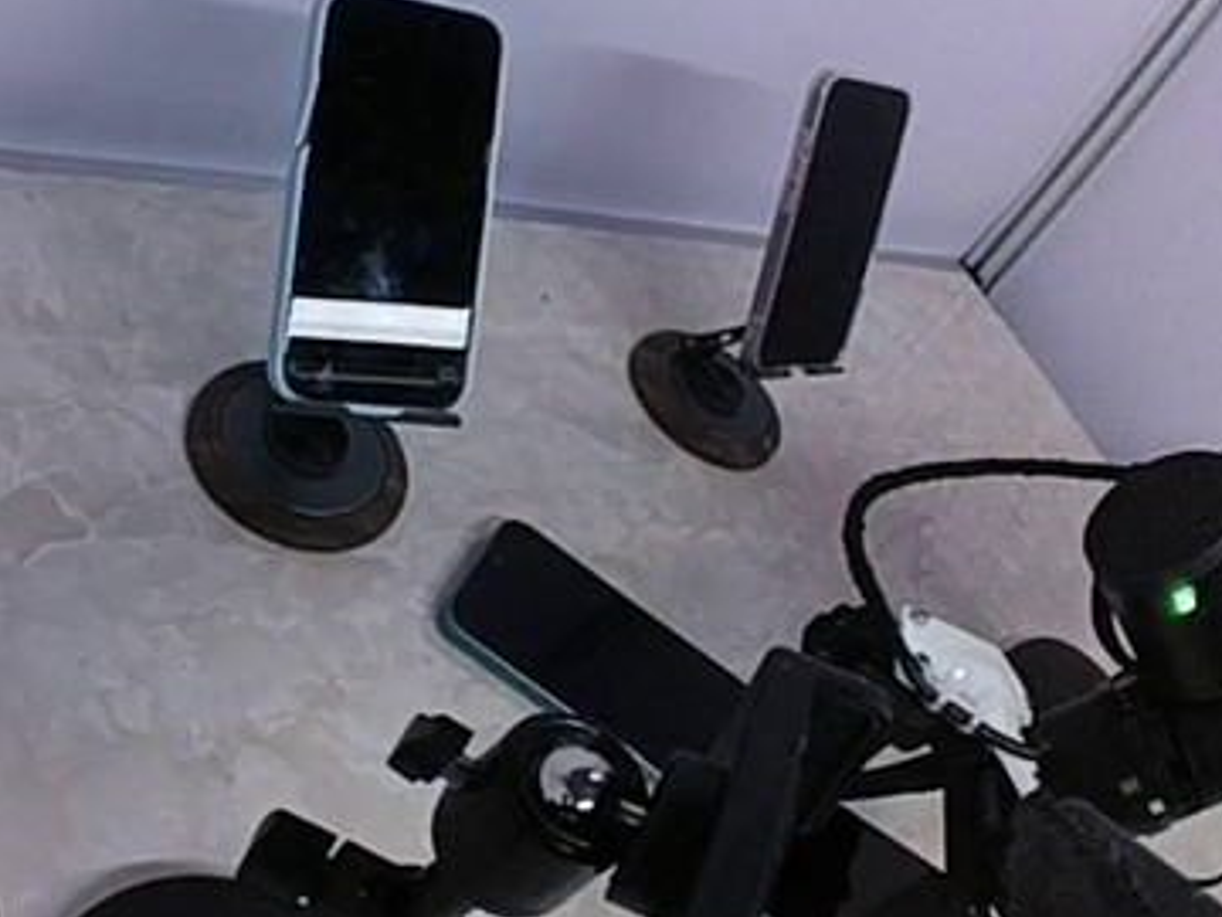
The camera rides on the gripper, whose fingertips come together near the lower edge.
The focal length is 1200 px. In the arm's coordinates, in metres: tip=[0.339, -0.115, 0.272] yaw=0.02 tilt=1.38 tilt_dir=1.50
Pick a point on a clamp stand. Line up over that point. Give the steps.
Clamp stand: at (307, 477)
Where the gripper would land: below the image
Gap right in the image ≈ 0.041 m
Gap up in the image ≈ 0.279 m
Image right, in the arm's axes = (cos(yaw), sin(yaw)) = (cos(0.02), sin(0.02)) = (1.000, 0.020)
Image up, in the arm's axes = (-sin(yaw), cos(yaw)) = (-0.020, 1.000)
Move = gap right * image right + gap up * image up = 0.041 * (1.000, 0.020) + 0.279 * (-0.020, 1.000) = (0.035, 0.280) m
Goal = tip + move = (0.339, -0.115) + (0.035, 0.280) = (0.374, 0.165) m
Length of the move = sqrt(0.035^2 + 0.280^2) = 0.282 m
Lined up to begin with (within 0.02 m)? 0.282 >= 0.02, so no
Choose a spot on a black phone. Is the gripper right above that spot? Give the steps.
Black phone: at (392, 178)
Where the gripper would land: below the image
Gap right in the image ≈ 0.024 m
Gap up in the image ≈ 0.313 m
Image right, in the arm's axes = (cos(yaw), sin(yaw)) = (cos(0.02), sin(0.02)) = (1.000, 0.020)
Image up, in the arm's axes = (-sin(yaw), cos(yaw)) = (-0.020, 1.000)
Move = gap right * image right + gap up * image up = 0.024 * (1.000, 0.020) + 0.313 * (-0.020, 1.000) = (0.018, 0.313) m
Goal = tip + move = (0.339, -0.115) + (0.018, 0.313) = (0.357, 0.198) m
Length of the move = sqrt(0.018^2 + 0.313^2) = 0.314 m
Lined up (within 0.02 m)? 0.314 >= 0.02, so no
